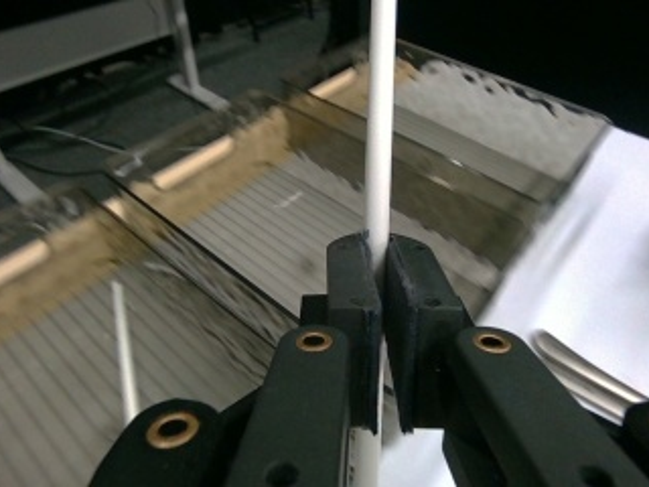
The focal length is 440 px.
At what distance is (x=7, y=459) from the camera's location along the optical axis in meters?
0.252

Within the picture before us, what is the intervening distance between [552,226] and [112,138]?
1.539m

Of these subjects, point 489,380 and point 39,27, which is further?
point 39,27

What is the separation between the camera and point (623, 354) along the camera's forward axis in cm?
30.4

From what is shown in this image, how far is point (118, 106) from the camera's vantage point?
66.37 inches

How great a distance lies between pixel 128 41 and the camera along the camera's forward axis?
61.32 inches

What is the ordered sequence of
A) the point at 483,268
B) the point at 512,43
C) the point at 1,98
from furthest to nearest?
the point at 1,98, the point at 512,43, the point at 483,268

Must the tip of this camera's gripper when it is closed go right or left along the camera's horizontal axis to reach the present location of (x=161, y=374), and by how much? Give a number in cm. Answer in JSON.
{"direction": "left", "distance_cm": 11.8}

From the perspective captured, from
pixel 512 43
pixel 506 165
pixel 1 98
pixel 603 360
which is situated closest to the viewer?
pixel 603 360

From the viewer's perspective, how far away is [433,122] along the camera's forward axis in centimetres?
49.4

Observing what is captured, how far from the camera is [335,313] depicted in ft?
0.256

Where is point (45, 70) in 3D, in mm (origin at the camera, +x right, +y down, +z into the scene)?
(-877, -546, 1401)

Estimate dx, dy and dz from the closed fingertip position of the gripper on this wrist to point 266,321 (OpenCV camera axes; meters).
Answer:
(-0.044, 0.035, 0.127)

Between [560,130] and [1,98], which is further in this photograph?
[1,98]

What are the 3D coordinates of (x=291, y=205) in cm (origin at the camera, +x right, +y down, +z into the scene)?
(-3.0, -3.4, 39.6)

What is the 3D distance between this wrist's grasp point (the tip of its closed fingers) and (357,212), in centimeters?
28.2

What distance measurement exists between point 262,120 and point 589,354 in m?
0.326

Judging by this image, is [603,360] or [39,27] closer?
[603,360]

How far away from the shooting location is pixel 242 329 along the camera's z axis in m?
0.237

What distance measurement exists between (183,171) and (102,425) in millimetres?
199

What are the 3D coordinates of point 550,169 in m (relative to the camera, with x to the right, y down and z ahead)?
(0.225, -0.074, 0.429)

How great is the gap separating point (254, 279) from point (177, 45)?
5.222 ft

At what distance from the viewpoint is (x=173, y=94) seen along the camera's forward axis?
176.2 cm

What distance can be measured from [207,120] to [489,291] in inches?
10.42

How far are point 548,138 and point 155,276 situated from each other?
0.376 metres

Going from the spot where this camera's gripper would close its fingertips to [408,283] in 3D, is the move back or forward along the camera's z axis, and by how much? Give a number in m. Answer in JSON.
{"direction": "back", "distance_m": 0.027}

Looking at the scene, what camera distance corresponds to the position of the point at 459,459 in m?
0.071
